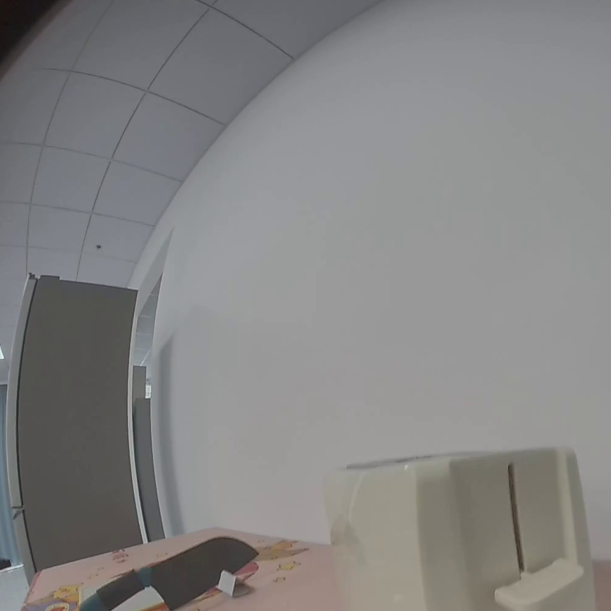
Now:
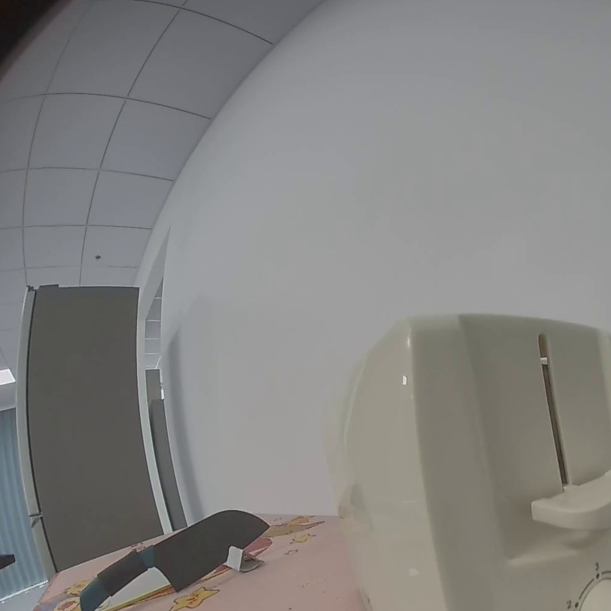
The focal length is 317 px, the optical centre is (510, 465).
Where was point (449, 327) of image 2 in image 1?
[443, 472]
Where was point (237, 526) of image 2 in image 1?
[229, 552]
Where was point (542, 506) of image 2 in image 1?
[502, 595]
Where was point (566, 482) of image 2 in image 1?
[522, 569]
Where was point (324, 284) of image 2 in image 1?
[322, 322]
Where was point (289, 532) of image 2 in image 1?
[274, 557]
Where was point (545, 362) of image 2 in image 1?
[512, 485]
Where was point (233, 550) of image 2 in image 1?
[225, 574]
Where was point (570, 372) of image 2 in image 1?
[531, 488]
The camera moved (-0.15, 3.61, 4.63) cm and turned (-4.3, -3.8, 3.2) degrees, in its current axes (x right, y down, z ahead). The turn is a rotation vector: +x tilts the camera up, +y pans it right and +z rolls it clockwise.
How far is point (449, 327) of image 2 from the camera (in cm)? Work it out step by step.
Same point in image 1: (443, 472)
Lens distortion: too large to triangulate
Depth ≈ 9.1 cm
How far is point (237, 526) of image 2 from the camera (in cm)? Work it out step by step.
Same point in image 1: (229, 552)
Lens distortion: too large to triangulate
Depth ≈ 35.1 cm
